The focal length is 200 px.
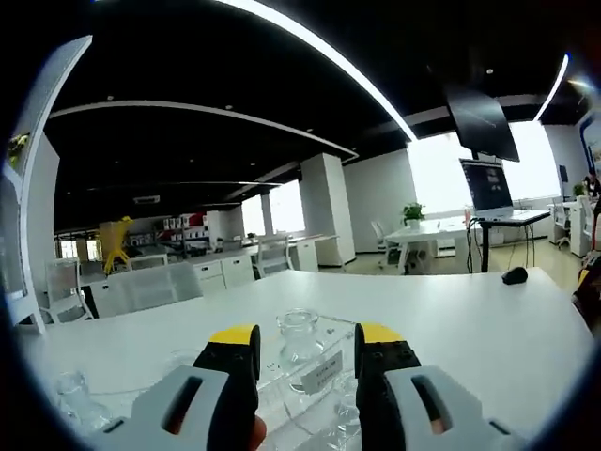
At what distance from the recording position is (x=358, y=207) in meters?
5.256

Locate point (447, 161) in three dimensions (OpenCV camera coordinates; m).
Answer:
(3.193, -1.525, 3.485)

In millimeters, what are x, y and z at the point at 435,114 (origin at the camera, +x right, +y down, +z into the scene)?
(2553, -2268, 2840)

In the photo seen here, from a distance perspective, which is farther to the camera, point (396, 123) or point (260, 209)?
point (260, 209)

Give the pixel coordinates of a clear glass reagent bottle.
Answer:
(301, 335)

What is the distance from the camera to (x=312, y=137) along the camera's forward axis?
3.504 m

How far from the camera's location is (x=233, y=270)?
215.2 cm

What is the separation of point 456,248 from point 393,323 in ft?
8.589

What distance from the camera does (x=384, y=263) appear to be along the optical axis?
366.4 centimetres

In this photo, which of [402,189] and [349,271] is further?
[402,189]

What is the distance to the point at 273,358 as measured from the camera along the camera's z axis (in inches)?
12.30

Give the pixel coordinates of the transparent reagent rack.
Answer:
(315, 381)

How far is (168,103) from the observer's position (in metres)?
1.649

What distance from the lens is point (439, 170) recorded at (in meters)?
3.657

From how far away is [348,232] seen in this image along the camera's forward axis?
4.562 meters

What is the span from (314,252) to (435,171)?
3345mm

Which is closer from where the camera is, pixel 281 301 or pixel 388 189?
pixel 281 301

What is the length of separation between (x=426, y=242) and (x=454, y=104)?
2305mm

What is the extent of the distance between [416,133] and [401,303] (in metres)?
4.612
